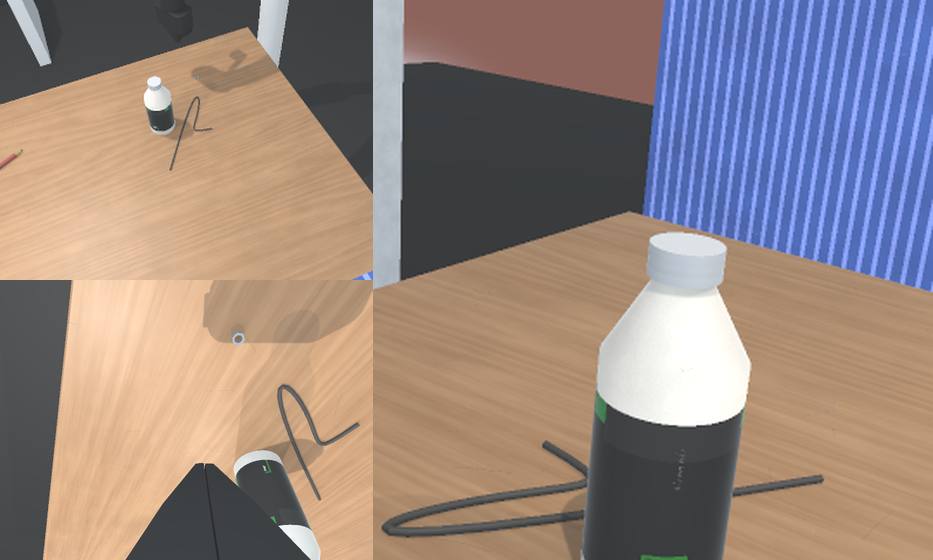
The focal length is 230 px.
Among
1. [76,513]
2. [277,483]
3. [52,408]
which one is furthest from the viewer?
[52,408]

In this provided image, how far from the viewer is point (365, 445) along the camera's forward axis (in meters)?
0.277

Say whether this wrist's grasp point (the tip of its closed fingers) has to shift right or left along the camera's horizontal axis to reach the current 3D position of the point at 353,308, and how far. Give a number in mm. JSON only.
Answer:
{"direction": "right", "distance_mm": 123}

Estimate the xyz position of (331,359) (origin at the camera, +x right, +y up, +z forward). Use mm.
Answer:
(131, 54, 206)

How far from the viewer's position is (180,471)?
303 mm

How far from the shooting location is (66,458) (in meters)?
0.283

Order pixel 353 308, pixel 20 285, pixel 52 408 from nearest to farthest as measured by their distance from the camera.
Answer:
pixel 353 308
pixel 20 285
pixel 52 408

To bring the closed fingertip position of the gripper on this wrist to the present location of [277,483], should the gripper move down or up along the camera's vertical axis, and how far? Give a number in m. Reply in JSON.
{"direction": "down", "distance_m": 0.045}

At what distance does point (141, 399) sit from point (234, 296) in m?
0.123

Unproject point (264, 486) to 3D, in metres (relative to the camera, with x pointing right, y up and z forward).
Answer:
(0.082, -0.070, 0.242)

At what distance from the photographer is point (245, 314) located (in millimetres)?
181

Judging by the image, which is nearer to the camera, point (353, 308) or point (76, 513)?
point (353, 308)

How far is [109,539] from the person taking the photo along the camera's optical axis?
16.81 inches

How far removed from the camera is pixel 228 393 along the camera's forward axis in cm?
22.7

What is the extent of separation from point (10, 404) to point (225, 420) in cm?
106.7

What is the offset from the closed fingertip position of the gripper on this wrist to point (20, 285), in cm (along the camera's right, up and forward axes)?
(-51.4, 43.1, 57.9)

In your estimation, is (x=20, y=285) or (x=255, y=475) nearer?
(x=255, y=475)

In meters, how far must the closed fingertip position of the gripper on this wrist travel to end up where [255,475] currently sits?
0.163

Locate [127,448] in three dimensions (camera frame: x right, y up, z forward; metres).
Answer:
(-0.070, -0.034, 0.273)

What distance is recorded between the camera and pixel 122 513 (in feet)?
1.208

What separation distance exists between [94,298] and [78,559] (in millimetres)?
521

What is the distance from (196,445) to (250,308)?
0.156 metres

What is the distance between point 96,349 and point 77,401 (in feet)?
0.207

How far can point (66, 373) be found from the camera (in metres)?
0.210

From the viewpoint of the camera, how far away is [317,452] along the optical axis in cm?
28.5

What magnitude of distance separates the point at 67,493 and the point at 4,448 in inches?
42.75
